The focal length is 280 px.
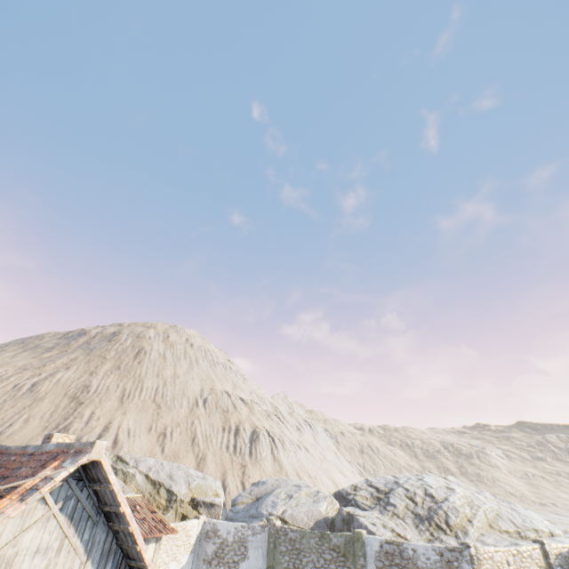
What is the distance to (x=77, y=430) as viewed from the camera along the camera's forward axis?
4247 centimetres

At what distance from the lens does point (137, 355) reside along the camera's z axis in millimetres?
68812

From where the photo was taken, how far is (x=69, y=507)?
18.5 feet

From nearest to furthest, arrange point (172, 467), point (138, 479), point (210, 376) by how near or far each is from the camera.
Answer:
point (138, 479) → point (172, 467) → point (210, 376)

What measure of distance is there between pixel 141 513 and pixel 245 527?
8.40 metres

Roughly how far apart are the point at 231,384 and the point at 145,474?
5561 cm

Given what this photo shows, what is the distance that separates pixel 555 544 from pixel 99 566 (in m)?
25.4

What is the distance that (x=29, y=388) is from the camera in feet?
164

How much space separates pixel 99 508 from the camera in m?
6.01

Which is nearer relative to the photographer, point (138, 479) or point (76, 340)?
point (138, 479)

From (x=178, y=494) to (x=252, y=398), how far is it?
57.8 metres

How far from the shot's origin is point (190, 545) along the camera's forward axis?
2042cm

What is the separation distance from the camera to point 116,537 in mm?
6070

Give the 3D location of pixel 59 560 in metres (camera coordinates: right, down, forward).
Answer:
(-4.20, 5.14, 5.30)

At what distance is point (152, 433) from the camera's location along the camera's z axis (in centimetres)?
4719

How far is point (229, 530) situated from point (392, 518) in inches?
489

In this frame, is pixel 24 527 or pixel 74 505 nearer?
pixel 24 527

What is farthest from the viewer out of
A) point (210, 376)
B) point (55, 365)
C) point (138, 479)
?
point (210, 376)

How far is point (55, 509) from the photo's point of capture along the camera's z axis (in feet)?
17.8

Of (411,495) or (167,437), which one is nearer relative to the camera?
(411,495)

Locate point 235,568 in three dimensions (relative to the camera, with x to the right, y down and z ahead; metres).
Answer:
(-3.40, 19.59, 19.62)

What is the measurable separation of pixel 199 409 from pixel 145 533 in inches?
1827

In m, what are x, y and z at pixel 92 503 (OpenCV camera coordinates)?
(-4.03, 4.58, 5.95)
